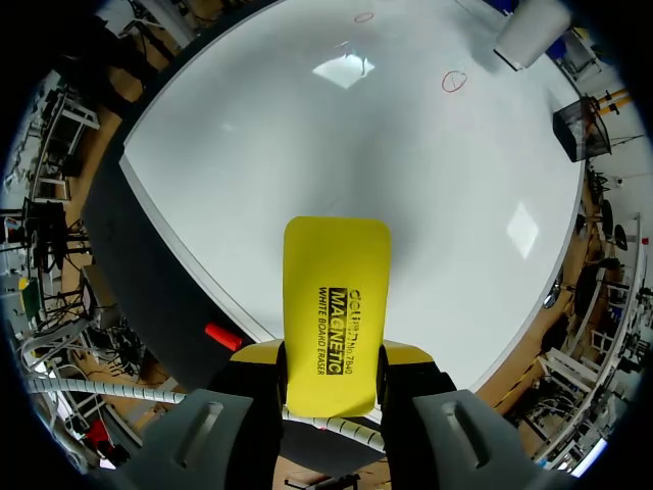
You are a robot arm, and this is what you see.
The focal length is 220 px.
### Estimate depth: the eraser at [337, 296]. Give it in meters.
About 0.086 m.

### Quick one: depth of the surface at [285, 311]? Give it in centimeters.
About 8.7 cm.

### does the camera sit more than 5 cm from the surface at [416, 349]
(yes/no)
Yes.

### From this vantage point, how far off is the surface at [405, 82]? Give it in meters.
About 0.164 m.

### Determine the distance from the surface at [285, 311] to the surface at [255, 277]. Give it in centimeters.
About 10.3 cm.

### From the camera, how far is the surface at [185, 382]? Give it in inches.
About 7.6 in.

